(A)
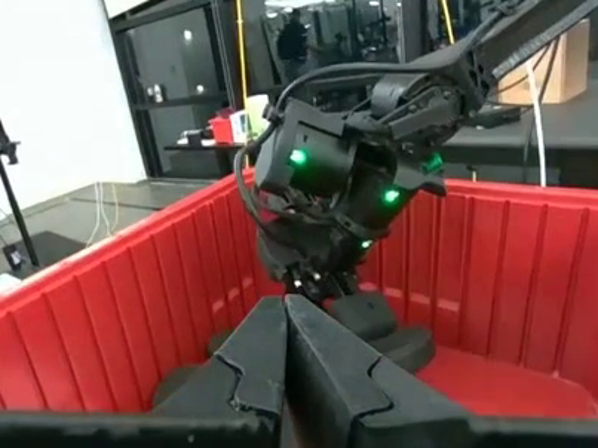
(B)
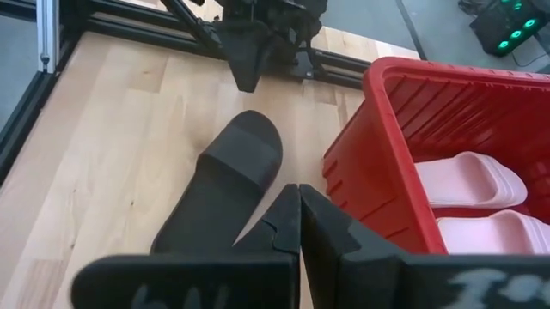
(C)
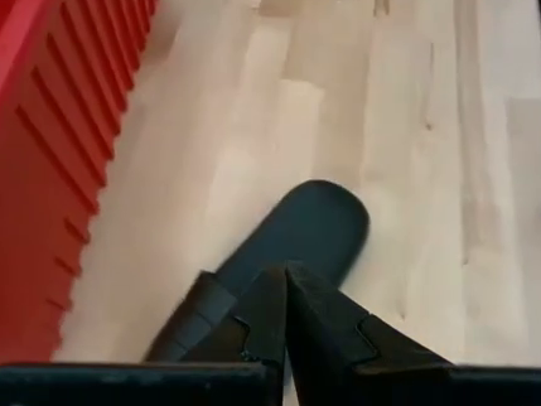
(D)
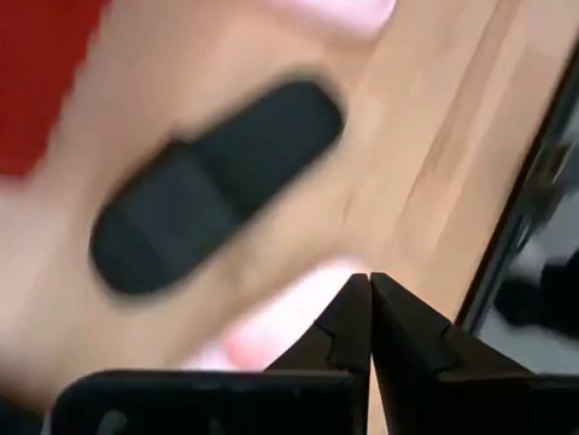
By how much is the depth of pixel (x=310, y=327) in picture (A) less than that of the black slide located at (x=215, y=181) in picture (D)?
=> 22.7 cm
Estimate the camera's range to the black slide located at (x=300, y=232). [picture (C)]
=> 35.5 cm
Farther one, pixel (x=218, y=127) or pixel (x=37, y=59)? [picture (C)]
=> pixel (x=218, y=127)
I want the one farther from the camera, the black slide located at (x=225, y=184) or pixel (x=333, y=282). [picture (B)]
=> the black slide located at (x=225, y=184)
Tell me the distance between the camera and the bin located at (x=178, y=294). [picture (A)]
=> 53.7 cm
